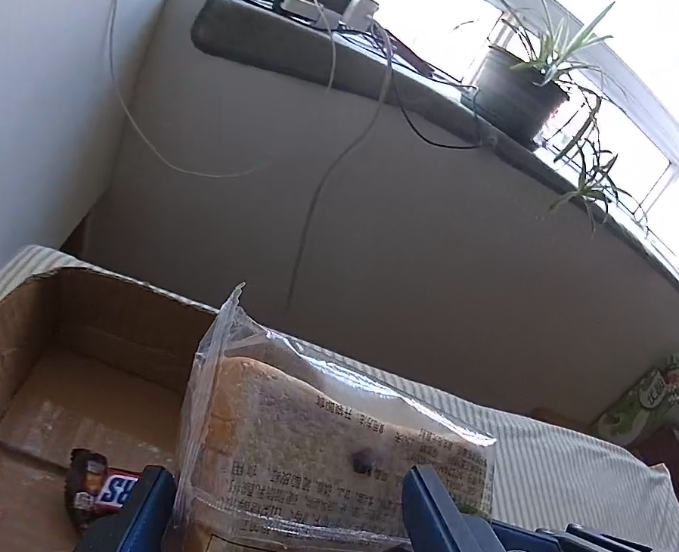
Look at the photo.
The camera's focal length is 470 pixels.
Prompt: How far is pixel (141, 376) located from pixel (156, 52) (cm)? Format: JSON
Response: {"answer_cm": 47}

Prompt: How far away from the viewer does pixel (389, 164) sit (cm)? Format: JSON
Response: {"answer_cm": 64}

Prompt: If I'm looking through this camera, how far away is pixel (156, 52) (cm)? Format: JSON
Response: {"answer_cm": 53}

Prompt: From the camera, how far is pixel (141, 376) (cm)? Format: JSON
Response: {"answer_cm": 26}

